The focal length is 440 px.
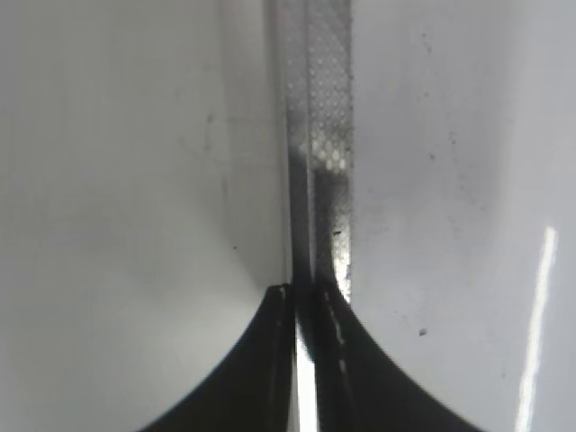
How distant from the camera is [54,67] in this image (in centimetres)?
10.1

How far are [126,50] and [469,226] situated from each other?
9.7 centimetres

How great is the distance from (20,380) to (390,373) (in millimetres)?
106

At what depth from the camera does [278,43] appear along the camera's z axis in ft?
0.33

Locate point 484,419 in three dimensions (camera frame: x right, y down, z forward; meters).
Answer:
(0.064, 0.071, 0.144)

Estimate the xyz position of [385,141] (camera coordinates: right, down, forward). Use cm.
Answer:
(2.5, -1.5, 11.1)

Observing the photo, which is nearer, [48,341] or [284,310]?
[284,310]

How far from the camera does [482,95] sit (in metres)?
0.11

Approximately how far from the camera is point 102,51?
3.97 inches

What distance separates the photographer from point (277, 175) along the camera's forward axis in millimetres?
112

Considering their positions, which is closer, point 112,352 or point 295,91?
point 295,91

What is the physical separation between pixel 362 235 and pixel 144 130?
0.06 metres

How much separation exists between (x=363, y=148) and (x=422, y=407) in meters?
0.06

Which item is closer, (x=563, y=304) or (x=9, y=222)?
(x=9, y=222)

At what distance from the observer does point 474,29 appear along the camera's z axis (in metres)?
0.11

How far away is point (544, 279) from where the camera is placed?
0.13 m

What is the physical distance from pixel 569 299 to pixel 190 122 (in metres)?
0.12

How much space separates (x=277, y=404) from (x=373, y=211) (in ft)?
0.20

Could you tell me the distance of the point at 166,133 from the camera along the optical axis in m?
0.11

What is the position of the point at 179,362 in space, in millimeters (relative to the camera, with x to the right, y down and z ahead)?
(-31, 46, 128)

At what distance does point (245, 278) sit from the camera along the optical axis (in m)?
0.12
